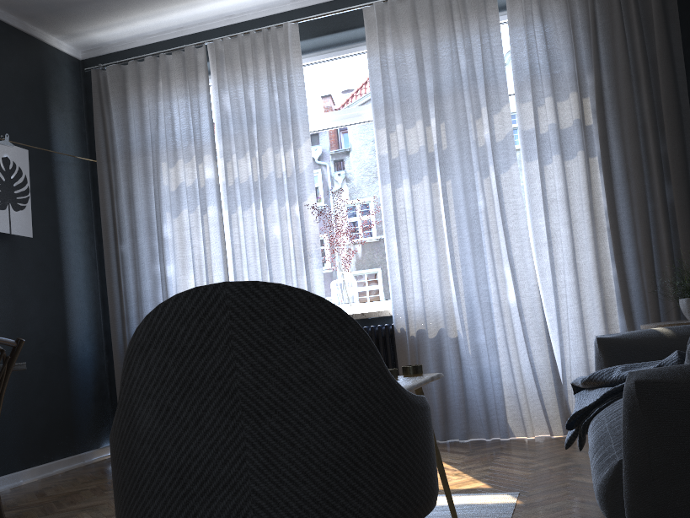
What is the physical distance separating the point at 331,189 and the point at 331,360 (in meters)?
3.62

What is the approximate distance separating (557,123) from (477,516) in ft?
8.47

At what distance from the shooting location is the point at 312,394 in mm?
1217

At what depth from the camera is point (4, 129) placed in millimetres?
4816

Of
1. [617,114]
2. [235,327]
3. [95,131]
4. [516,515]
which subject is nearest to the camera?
[235,327]

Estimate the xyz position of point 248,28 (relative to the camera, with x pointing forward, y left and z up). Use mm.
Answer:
(5293, 668, 1601)

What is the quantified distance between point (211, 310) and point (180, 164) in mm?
4218

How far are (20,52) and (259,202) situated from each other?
188cm

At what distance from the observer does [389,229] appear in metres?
4.70

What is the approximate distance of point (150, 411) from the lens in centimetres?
125

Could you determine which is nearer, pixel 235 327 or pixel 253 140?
pixel 235 327

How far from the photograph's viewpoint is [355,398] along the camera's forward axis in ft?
4.11

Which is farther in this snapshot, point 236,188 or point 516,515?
point 236,188

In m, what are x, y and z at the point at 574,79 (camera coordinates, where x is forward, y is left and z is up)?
(4.44, -1.35, 1.05)

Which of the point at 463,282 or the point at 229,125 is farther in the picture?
the point at 229,125

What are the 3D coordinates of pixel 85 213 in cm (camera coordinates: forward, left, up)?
(549, 190, 33)

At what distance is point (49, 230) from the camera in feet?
16.7

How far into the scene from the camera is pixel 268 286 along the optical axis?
119 cm

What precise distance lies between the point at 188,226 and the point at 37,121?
1.22 metres

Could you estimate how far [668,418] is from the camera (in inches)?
46.4

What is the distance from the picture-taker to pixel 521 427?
4336 millimetres

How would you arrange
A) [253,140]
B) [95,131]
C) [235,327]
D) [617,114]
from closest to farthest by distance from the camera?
[235,327], [617,114], [253,140], [95,131]

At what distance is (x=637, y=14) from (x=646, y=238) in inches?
50.2
